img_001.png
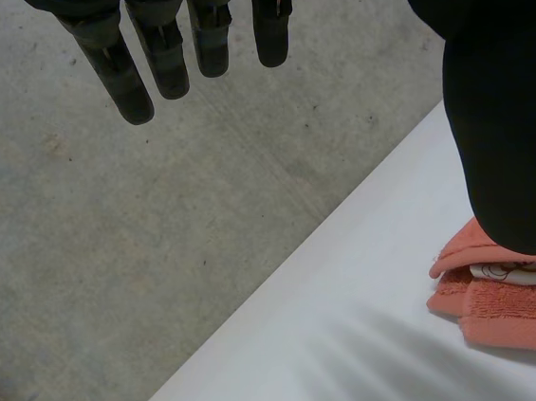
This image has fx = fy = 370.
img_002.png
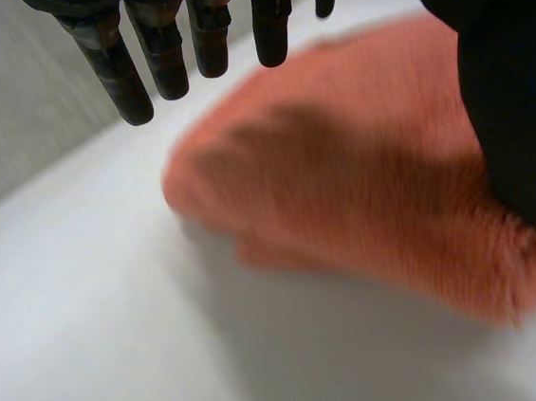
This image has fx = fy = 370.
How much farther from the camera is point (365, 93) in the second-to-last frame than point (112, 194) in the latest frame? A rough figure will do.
38 cm
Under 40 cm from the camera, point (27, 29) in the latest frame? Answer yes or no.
no
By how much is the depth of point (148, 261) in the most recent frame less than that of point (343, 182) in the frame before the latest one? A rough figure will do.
48 cm
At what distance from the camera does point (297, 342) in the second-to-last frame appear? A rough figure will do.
approximately 39 cm
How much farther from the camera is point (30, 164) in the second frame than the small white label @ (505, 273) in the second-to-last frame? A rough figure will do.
35 cm
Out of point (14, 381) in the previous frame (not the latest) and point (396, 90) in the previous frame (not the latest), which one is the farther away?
point (396, 90) in the previous frame (not the latest)
